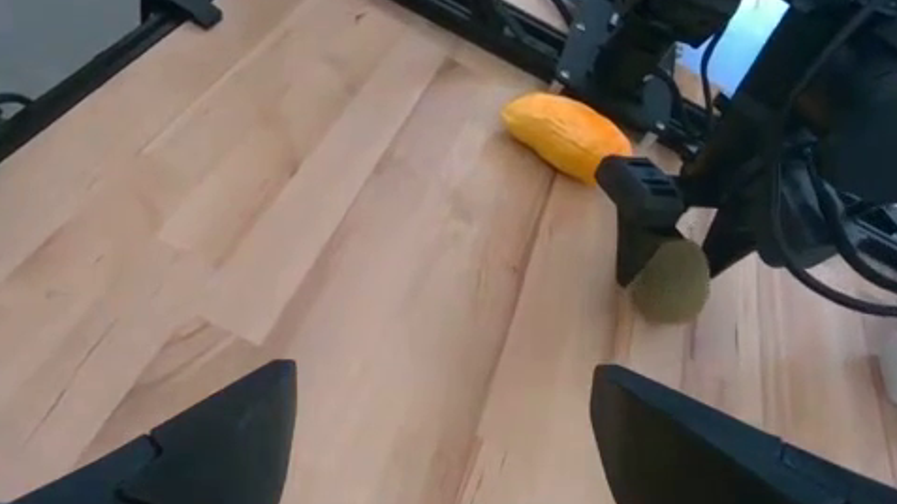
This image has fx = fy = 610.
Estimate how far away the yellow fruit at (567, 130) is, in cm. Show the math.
Actual span ≈ 5.7 cm
Edges: (545, 160), (586, 106)
Span in pixels = √((586 - 545)² + (160 - 106)²) = 68 px
Distance = focal length · actual span / span in pixels = 610 · 5.7 / 68 = 51.1 cm
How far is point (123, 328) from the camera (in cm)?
33.5
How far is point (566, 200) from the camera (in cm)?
52.0
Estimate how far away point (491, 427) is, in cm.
37.3
